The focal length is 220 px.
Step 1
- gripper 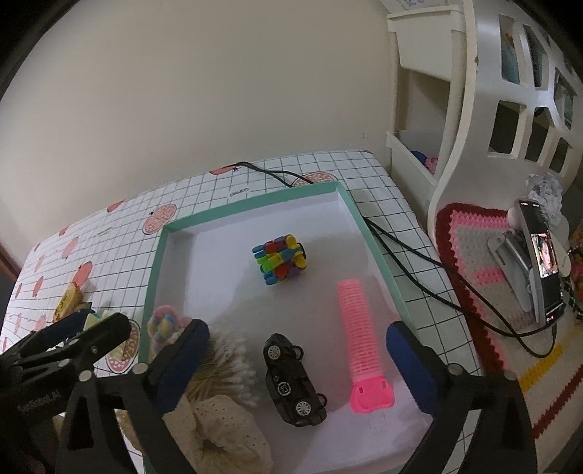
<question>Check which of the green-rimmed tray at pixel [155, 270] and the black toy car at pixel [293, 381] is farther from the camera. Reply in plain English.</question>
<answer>Seen from the camera, of the green-rimmed tray at pixel [155, 270] and the black toy car at pixel [293, 381] the further one is the green-rimmed tray.</answer>
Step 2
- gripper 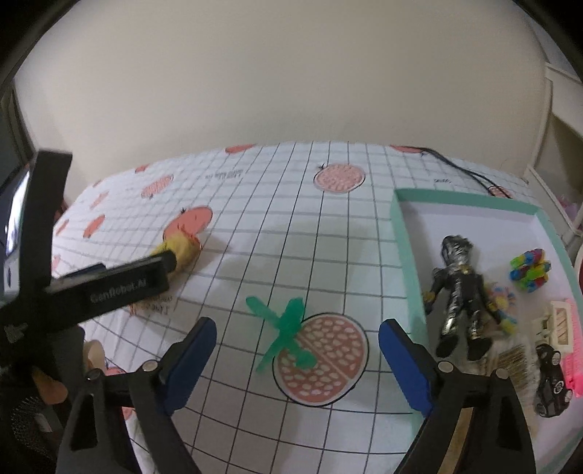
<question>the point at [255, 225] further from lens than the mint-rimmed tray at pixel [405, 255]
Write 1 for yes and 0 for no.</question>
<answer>1</answer>
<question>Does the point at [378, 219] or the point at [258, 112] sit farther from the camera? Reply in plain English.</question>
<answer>Of the point at [378, 219] and the point at [258, 112], the more distant from the viewpoint is the point at [258, 112].</answer>
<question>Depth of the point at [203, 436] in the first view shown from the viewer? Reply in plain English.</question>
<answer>The distance between the lens and the point at [203, 436] in the first view shown is 0.105 metres.</answer>
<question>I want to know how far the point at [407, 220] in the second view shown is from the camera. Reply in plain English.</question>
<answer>By my estimate, the point at [407, 220] in the second view shown is 0.198 metres from the camera.</answer>
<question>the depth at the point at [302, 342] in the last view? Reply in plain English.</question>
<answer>Relative to the camera, the point at [302, 342] in the last view sits at a depth of 0.149 metres.</answer>
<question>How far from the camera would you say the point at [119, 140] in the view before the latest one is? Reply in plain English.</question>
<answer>Looking through the camera, the point at [119, 140] in the view before the latest one is about 0.341 metres away.</answer>
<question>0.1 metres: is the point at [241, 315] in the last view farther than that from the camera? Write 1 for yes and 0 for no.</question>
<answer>1</answer>
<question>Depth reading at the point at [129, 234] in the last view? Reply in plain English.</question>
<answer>In camera coordinates, the point at [129, 234] in the last view has a depth of 0.267 metres.</answer>
